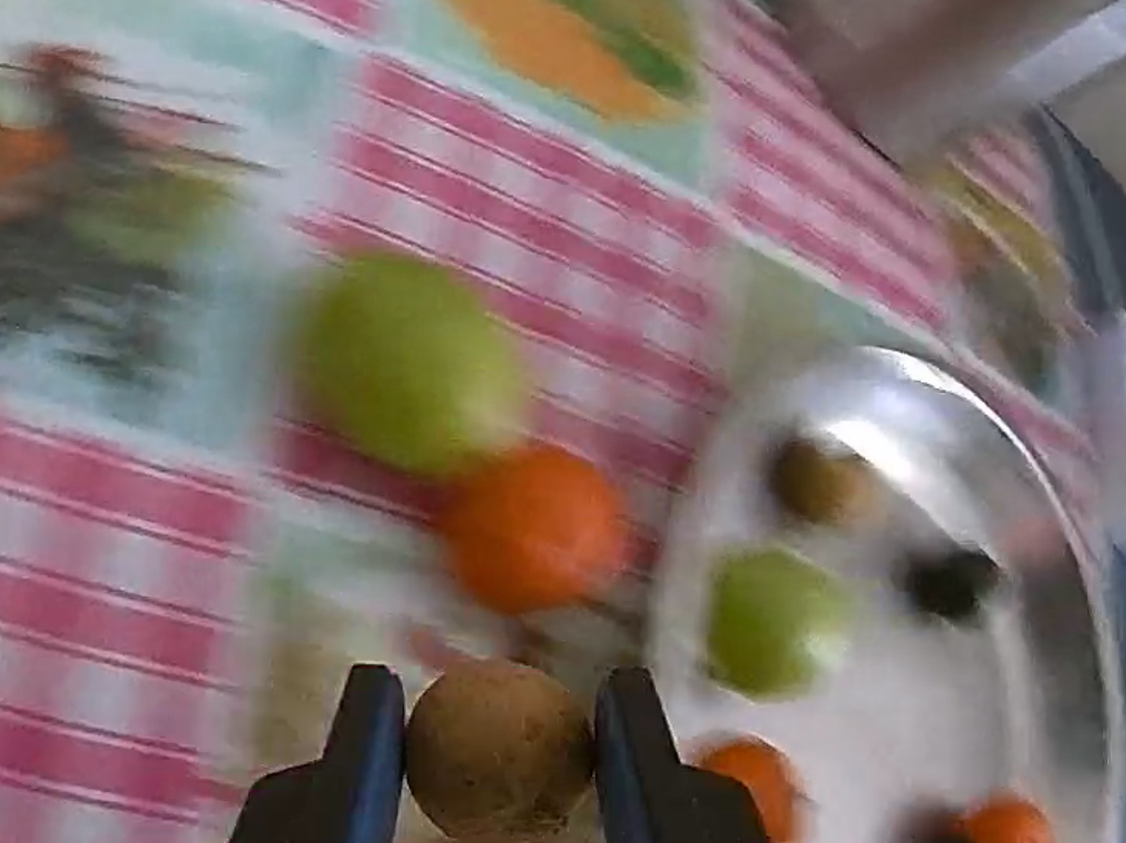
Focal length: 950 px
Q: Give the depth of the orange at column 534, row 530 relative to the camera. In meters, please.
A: 0.19 m
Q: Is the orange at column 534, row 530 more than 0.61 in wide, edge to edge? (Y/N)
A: Y
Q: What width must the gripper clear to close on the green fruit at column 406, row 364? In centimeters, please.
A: 5 cm
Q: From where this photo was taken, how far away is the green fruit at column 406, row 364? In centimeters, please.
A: 18 cm
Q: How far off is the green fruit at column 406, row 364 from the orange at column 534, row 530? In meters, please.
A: 0.04 m
